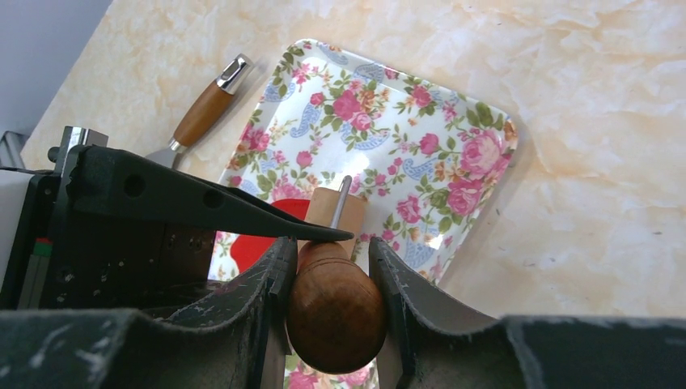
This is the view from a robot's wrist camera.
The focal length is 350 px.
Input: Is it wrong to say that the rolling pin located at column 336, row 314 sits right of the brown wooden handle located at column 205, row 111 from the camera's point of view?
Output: No
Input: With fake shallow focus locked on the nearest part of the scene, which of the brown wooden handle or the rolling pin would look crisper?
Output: The rolling pin
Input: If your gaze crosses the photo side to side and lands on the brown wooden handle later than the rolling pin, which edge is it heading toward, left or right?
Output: Left
